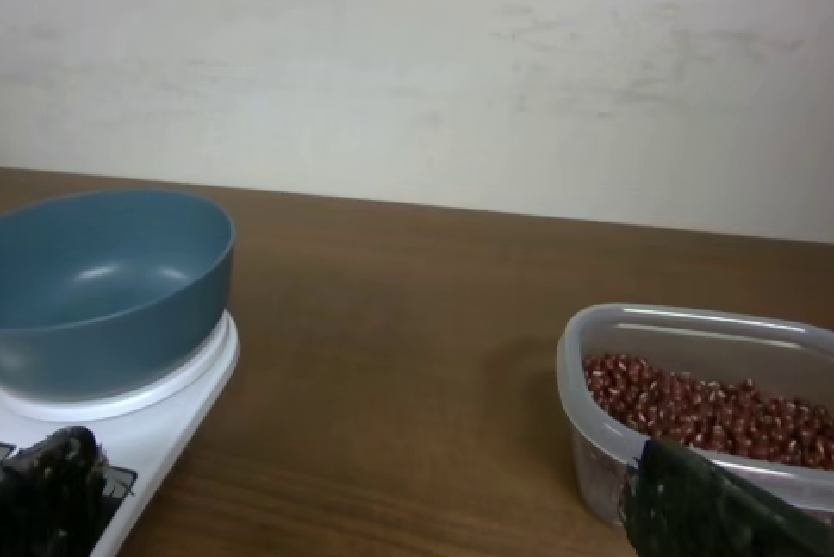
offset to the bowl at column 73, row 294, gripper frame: Left by 21 cm, down by 11 cm and forward by 27 cm
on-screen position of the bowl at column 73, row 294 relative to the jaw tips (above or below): Above
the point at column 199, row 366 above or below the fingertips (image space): Above
